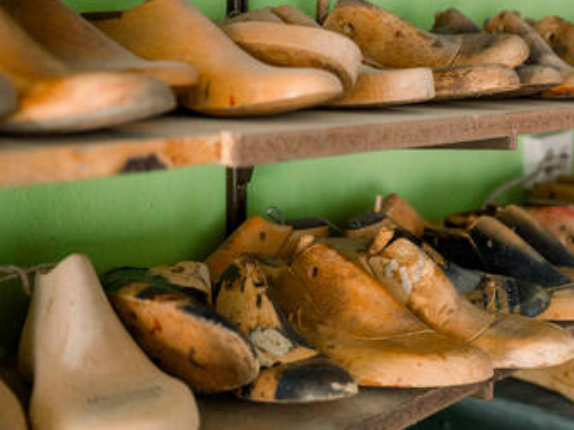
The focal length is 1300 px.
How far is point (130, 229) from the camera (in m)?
1.538
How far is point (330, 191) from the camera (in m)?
1.782
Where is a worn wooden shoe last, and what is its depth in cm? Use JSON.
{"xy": [216, 62], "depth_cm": 125.0}
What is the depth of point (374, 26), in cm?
155.1
